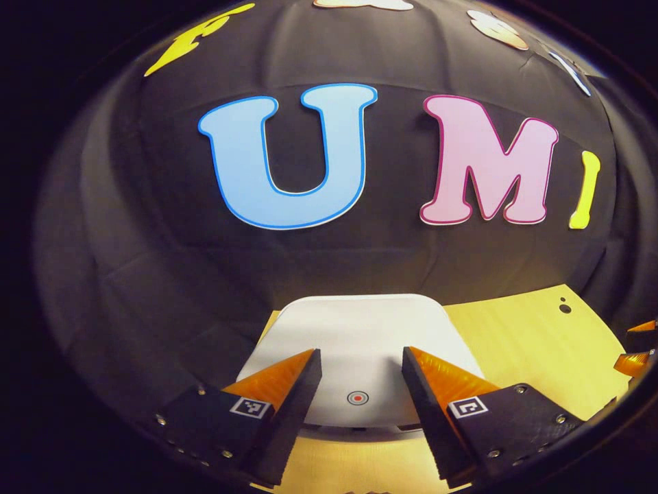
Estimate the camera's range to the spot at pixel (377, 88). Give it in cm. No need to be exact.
29 cm
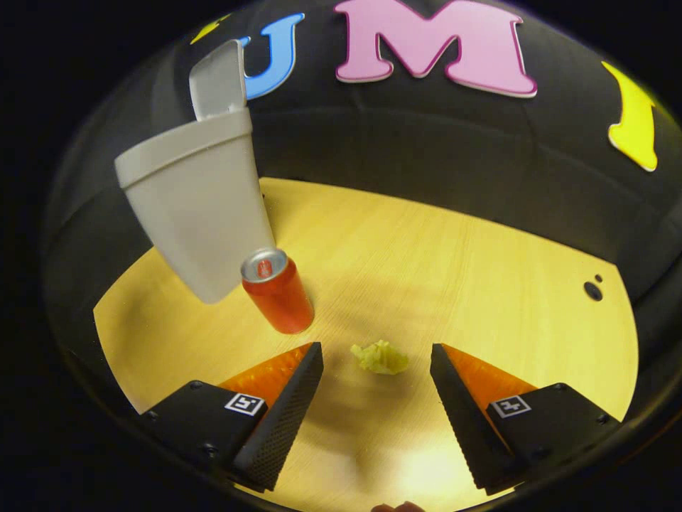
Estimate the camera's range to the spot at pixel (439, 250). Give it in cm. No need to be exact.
39 cm
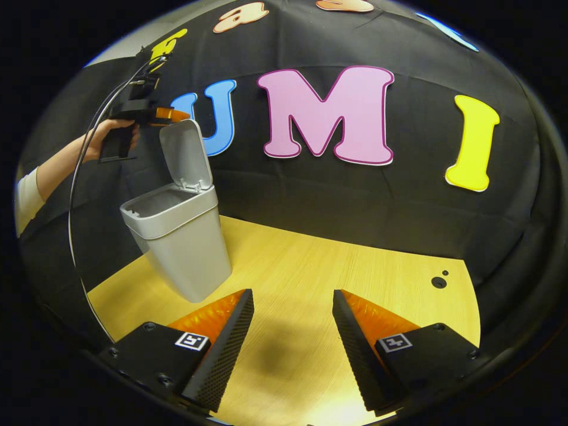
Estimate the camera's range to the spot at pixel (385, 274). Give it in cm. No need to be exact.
48 cm
